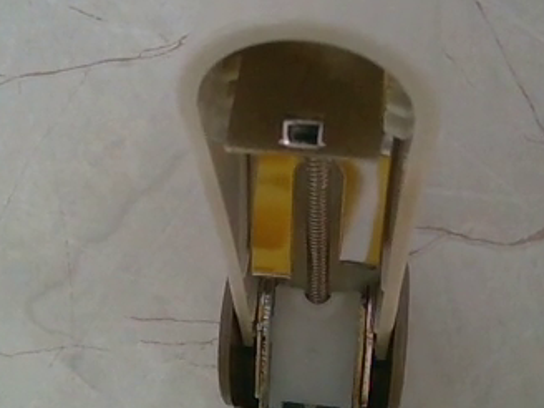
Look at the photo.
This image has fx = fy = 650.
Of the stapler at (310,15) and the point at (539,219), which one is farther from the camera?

the point at (539,219)

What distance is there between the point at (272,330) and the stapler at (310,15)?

2.2 inches

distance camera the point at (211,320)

4.7 inches

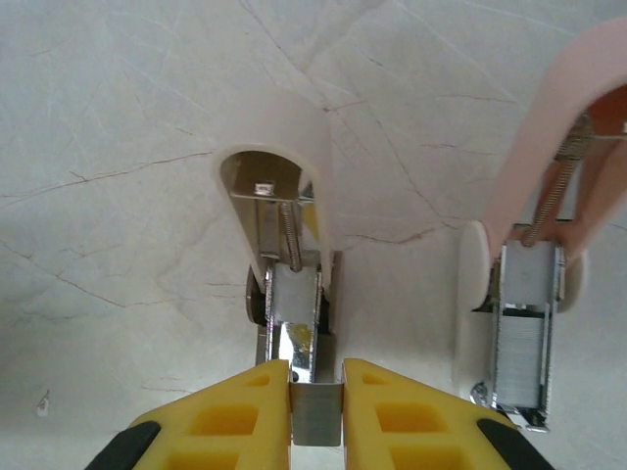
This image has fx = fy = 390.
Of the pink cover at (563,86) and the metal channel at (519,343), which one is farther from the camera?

the metal channel

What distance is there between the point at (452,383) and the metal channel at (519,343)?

1.2 inches

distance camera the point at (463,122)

5.0 inches

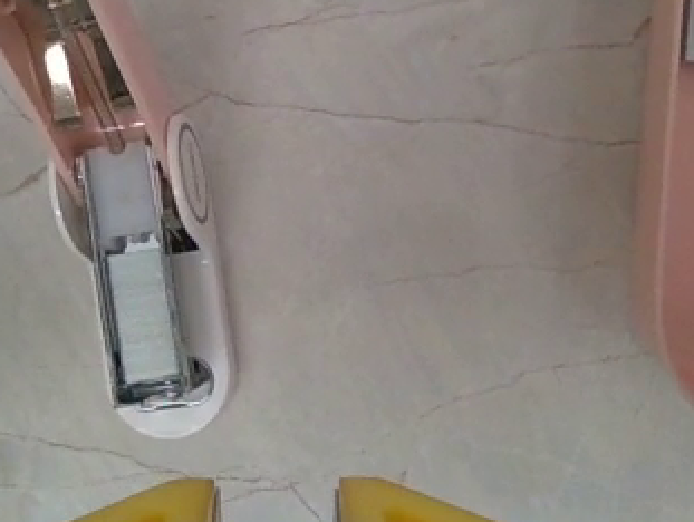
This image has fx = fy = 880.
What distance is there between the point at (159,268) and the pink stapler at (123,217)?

0.5 inches

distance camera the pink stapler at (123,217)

6.8 inches

